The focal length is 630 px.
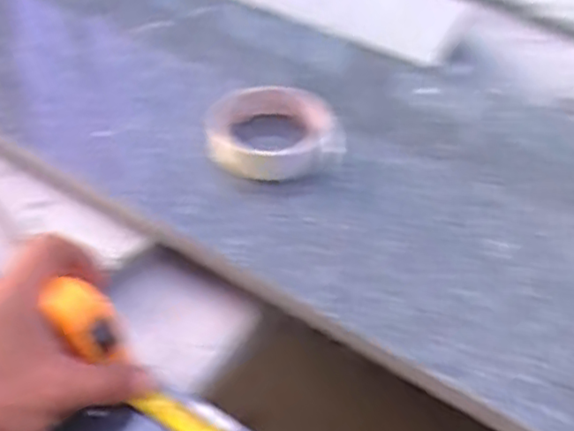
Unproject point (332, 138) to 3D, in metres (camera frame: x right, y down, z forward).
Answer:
(0.033, -0.055, 0.452)

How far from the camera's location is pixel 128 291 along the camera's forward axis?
1.397ft

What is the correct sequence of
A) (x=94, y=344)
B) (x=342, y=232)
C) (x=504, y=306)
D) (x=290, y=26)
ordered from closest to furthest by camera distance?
1. (x=94, y=344)
2. (x=504, y=306)
3. (x=342, y=232)
4. (x=290, y=26)

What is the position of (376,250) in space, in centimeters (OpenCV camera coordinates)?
(5.9, 2.3, 41.2)

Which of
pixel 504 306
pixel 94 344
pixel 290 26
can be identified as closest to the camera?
pixel 94 344

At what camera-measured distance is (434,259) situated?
408mm

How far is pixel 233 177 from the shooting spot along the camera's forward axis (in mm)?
451

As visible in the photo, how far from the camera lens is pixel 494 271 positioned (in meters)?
0.40

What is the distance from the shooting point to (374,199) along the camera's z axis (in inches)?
17.32

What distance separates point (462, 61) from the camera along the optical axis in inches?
23.97

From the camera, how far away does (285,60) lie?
1.815ft

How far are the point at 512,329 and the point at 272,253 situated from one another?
15.3 cm

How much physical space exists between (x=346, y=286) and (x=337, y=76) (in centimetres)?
22.6

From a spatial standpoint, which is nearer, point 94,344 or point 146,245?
point 94,344

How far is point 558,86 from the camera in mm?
627

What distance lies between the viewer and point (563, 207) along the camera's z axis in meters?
0.43

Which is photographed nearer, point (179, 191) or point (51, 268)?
point (51, 268)

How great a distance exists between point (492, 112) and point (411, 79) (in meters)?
0.08

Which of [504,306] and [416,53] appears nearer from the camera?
[504,306]

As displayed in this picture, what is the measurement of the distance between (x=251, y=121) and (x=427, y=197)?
0.14 m

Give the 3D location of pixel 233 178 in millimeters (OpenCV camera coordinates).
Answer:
(-38, -26, 451)

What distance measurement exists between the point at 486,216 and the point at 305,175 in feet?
0.42

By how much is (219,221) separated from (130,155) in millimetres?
93
